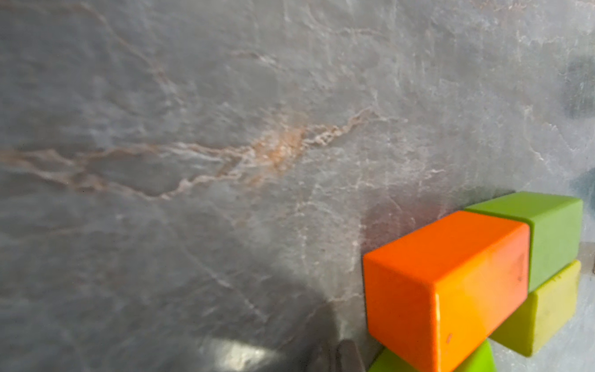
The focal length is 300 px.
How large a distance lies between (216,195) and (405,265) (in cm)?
5.8

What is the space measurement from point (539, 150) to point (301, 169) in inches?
6.72

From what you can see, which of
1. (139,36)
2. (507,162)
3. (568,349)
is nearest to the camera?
(139,36)

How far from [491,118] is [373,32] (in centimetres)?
8.3

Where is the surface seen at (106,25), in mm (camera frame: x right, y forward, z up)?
(-36, 61, 29)

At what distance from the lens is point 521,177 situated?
16.0 centimetres

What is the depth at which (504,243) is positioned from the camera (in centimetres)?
9.5

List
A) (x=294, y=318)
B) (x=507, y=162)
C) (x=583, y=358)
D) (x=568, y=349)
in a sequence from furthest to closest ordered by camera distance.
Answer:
1. (x=583, y=358)
2. (x=568, y=349)
3. (x=507, y=162)
4. (x=294, y=318)

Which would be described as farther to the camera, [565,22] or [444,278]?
[565,22]

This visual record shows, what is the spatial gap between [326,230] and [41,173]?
6.7 cm

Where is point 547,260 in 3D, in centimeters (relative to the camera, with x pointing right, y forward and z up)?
(10.5, 11.5, -2.9)

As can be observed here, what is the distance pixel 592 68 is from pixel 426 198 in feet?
0.699

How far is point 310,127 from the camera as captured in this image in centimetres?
8.6

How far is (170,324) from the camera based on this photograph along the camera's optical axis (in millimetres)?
72

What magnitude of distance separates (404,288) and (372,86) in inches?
2.37

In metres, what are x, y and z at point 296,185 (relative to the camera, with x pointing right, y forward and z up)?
(0.000, 0.086, 0.000)

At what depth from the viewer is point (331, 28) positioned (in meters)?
0.087

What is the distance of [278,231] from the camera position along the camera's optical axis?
8.4cm

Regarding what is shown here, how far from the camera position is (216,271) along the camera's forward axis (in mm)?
77

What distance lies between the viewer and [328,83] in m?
0.088

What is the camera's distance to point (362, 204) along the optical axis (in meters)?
0.099

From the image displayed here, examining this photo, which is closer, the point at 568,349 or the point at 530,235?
the point at 530,235

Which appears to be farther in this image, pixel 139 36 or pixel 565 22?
pixel 565 22
